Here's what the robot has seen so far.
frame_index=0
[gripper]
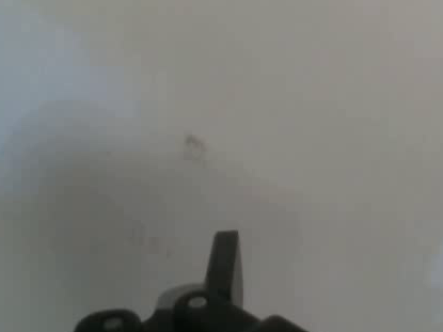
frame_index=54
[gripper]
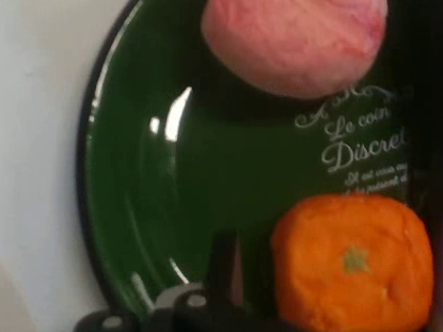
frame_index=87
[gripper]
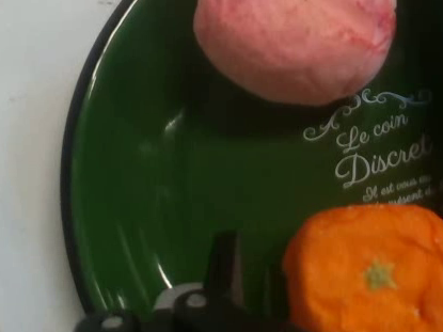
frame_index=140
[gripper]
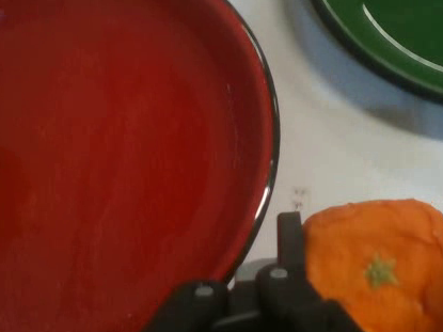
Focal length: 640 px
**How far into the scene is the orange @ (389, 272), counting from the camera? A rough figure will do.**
16cm.

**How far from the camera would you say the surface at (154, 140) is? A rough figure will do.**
35cm.

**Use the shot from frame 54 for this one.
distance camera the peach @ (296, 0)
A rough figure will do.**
23cm.

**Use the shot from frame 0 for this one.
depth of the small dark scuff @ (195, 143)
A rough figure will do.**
44cm.

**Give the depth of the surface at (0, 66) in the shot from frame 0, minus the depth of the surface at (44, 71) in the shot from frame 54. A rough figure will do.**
16cm.

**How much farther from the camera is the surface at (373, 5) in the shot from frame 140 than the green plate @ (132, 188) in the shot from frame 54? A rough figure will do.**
11cm.

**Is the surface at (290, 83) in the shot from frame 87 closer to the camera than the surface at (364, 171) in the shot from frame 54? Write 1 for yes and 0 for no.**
1

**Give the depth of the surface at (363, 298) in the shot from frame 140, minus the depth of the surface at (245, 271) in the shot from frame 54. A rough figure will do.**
-11cm.

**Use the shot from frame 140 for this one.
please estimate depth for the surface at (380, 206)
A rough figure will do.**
18cm.

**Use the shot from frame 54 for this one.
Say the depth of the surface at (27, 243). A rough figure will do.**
27cm.

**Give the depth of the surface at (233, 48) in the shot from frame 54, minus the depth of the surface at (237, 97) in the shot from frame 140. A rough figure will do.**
-11cm.

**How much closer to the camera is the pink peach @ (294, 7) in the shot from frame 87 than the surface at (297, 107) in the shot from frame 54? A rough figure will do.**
7cm.

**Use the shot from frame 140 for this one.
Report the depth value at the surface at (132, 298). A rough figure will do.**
32cm.

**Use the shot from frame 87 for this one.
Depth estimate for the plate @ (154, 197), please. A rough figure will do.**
25cm.

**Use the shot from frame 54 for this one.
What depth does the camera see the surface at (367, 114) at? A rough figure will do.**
27cm.

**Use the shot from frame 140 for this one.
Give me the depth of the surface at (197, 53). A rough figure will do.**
36cm.

